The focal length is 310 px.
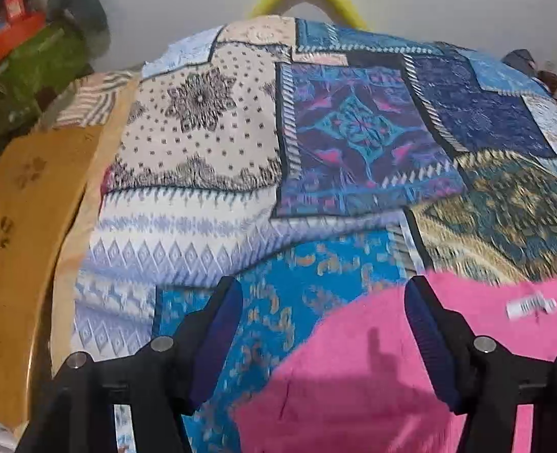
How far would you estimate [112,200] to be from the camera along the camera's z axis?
1.089 feet

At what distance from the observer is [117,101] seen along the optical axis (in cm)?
44.3

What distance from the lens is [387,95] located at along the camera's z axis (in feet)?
1.286

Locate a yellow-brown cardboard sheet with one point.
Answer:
(11, 241)

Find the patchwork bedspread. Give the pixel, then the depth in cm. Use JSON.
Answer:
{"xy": [349, 128], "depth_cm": 35.8}

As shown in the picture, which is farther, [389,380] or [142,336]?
[142,336]

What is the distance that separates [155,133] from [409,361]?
0.381 metres

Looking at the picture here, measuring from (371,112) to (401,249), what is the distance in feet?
0.751

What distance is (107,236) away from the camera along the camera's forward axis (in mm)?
305

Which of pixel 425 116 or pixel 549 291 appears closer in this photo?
pixel 549 291

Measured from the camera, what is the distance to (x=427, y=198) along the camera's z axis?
0.858 feet

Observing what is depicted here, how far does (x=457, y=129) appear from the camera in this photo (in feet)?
1.153

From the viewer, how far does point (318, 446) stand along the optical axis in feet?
0.449

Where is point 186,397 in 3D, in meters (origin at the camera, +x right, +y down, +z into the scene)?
(-0.024, 0.042, 0.067)

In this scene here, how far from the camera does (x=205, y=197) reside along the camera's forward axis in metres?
0.352

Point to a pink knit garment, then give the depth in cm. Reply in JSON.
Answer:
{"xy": [374, 409], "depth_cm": 14.6}

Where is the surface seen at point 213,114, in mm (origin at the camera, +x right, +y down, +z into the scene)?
(-89, -146, 392)

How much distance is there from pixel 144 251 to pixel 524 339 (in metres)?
0.342

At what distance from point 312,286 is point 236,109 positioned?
10.56 inches
